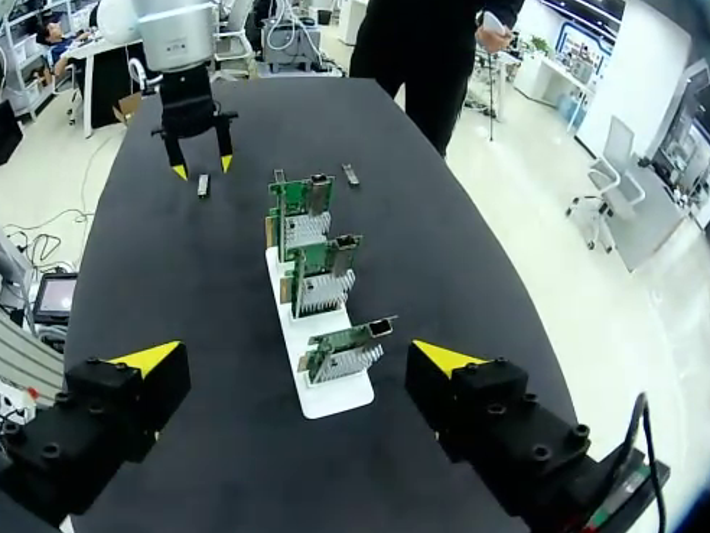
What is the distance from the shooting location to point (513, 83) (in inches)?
149.06

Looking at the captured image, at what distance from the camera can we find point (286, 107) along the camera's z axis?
2.041 ft

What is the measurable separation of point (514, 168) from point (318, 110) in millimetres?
2135

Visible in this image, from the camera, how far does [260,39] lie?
200.9cm

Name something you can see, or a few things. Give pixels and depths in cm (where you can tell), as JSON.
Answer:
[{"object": "bench", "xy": [182, 338]}, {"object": "optical module", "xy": [205, 187], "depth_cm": 43.9}, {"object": "white stand", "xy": [338, 399], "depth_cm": 31.2}]

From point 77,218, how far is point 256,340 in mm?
1715

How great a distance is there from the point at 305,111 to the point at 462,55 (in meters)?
0.60

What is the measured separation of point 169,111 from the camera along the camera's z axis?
30.4 cm

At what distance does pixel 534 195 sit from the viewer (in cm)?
201.6

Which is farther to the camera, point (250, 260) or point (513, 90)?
point (513, 90)

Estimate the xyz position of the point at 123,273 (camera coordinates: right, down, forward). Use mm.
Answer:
(-317, 17, 335)

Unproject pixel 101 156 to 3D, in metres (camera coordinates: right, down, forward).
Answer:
(-1.744, -0.746, 1.480)

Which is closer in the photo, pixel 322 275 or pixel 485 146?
pixel 322 275

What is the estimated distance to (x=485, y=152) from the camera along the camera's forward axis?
220.6 centimetres

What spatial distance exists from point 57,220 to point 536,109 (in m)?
5.28

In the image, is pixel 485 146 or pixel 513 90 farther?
pixel 513 90

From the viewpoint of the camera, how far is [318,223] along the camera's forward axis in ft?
1.06

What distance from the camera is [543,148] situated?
2.59m
